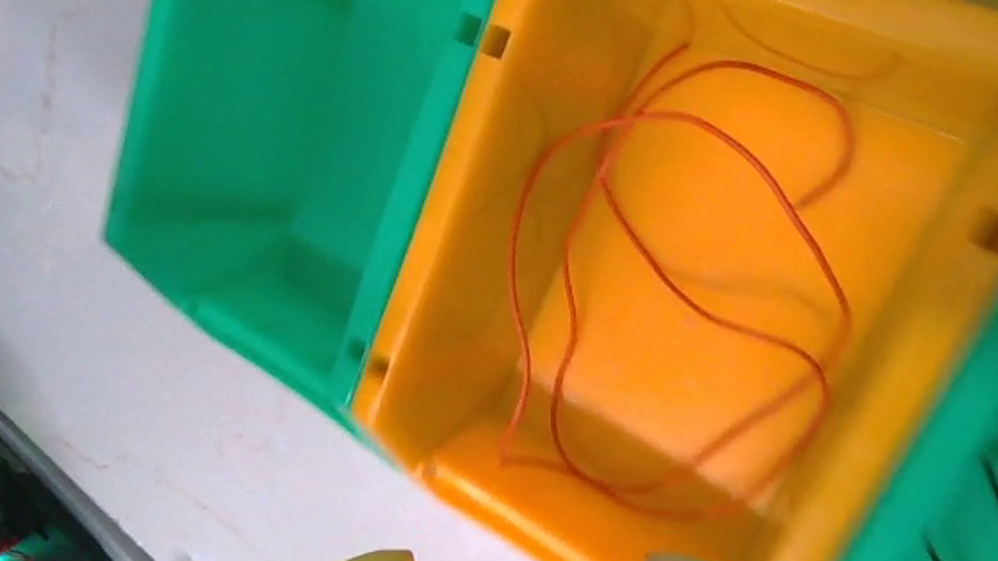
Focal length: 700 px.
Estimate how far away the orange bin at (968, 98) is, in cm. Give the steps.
True size ≈ 11.9 cm
Edge pixels: (435, 179), (951, 361)
Size in pixels = √((951 − 435)² + (361 − 179)²) = 547 px
Distance from the camera = focal length × true size / size in pixels = 700 × 11.9 / 547 = 15.2 cm
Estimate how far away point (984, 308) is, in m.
0.13
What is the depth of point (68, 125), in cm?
36.4
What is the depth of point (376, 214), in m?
0.28
